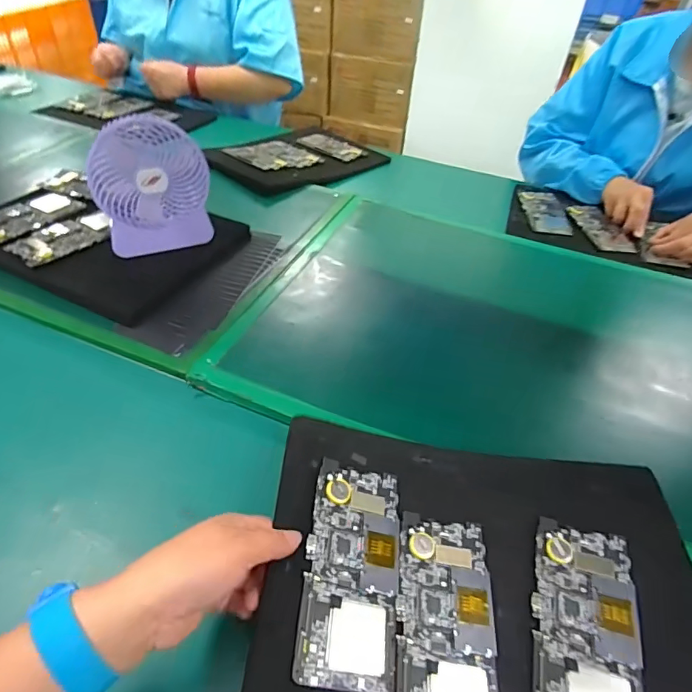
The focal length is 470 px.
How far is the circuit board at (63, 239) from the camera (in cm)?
67.1
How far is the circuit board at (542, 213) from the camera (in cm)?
89.2
